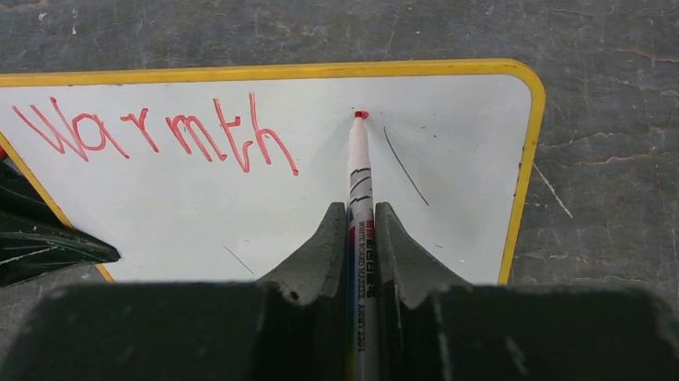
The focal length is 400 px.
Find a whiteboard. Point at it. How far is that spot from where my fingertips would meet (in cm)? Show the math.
Where the fingertips would meet: at (364, 211), depth: about 14.9 cm
Whiteboard: at (204, 210), depth: about 24.6 cm
Forward = object depth - fingertip depth = 24.6 - 14.9 = 9.7 cm
Right of the fingertips: about -10.0 cm
Down from the fingertips: about 1.1 cm
Total distance = sqrt(forward^2 + right^2 + down^2) = sqrt(9.7^2 + (-10.0)^2 + 1.1^2) = 14.0 cm
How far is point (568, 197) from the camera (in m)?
0.320
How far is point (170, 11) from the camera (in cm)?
40.7
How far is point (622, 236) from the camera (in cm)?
31.0
